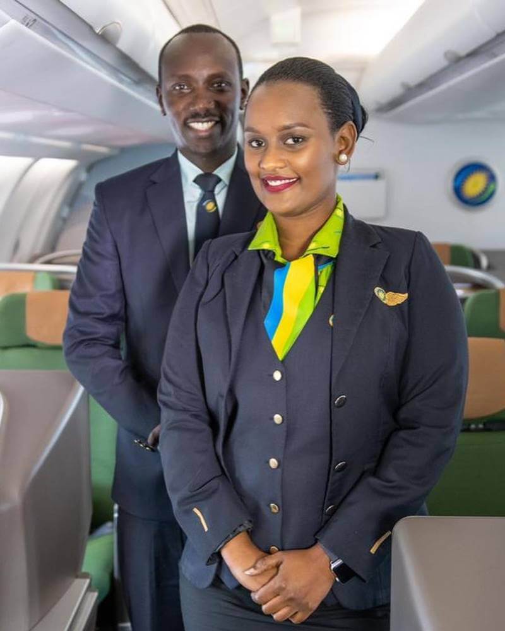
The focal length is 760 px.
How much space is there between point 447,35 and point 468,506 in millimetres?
3047

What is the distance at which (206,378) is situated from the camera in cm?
145

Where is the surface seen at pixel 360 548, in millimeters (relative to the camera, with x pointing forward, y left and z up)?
(1362, -195, -420)

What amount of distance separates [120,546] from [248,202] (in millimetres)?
976

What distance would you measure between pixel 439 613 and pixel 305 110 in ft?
3.16

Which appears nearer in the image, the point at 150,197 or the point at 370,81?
the point at 150,197

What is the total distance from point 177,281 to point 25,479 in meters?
0.62

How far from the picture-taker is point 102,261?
1.83 meters

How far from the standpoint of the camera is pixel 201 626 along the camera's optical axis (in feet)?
4.84

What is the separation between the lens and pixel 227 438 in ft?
4.77

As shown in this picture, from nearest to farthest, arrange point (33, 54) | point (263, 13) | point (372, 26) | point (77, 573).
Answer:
point (77, 573)
point (33, 54)
point (263, 13)
point (372, 26)

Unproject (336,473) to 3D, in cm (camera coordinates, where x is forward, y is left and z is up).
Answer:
(138, -15, -29)

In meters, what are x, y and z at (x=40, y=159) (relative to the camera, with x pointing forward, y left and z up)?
(5.93, 1.66, 1.22)

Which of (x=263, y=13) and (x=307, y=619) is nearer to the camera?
(x=307, y=619)

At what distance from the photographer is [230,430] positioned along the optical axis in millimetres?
1448

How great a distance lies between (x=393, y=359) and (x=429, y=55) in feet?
14.1

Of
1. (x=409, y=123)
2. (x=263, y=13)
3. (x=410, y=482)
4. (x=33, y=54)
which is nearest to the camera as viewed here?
(x=410, y=482)

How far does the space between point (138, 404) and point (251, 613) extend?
549 millimetres

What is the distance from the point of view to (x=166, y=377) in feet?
4.89

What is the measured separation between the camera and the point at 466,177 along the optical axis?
364 inches

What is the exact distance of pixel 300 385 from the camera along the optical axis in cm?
137

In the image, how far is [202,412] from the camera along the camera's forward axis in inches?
57.6

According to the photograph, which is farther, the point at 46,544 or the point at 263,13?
the point at 263,13
